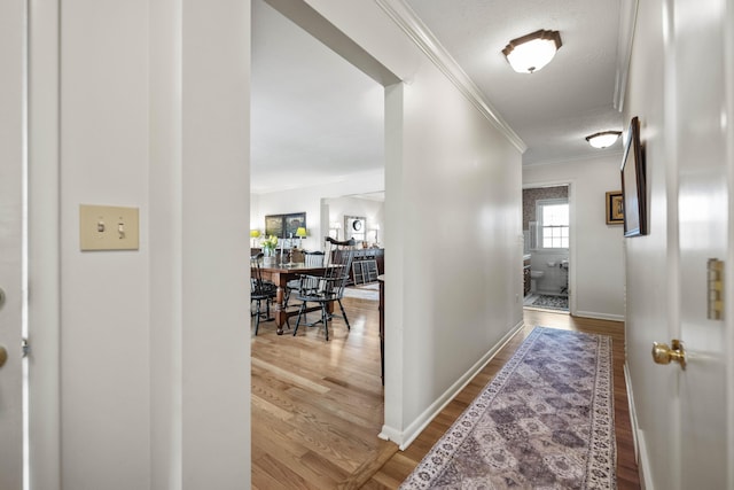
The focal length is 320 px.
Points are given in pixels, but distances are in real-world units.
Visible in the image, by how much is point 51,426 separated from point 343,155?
480 centimetres

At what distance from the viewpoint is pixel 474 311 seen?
287 centimetres

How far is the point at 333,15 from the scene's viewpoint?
4.61 ft

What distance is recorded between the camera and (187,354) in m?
0.93

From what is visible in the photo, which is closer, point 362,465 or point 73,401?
point 73,401

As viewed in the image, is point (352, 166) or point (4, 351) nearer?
point (4, 351)

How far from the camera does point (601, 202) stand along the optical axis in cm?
484

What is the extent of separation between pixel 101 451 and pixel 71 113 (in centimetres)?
87

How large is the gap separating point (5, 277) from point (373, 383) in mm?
2341

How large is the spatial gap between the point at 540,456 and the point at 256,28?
297 cm

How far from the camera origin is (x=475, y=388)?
8.53 ft

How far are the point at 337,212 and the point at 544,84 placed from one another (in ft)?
24.1

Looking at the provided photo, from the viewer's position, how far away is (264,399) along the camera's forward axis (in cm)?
234

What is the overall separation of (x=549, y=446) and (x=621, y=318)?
3.91 metres

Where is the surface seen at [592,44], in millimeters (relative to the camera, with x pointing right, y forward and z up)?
(1501, 2162, 1337)

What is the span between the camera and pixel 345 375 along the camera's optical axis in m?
2.77

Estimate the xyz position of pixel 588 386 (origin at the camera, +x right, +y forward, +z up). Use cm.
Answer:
(175, 256, -111)

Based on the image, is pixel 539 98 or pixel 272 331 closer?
pixel 539 98

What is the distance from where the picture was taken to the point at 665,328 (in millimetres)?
1123

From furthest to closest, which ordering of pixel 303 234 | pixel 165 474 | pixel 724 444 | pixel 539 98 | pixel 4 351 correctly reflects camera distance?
pixel 303 234, pixel 539 98, pixel 165 474, pixel 4 351, pixel 724 444

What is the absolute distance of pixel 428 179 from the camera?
2127 mm

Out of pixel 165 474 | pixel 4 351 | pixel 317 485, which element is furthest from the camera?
pixel 317 485

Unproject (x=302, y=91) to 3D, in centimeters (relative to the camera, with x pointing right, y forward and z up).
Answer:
(-58, 293, 139)
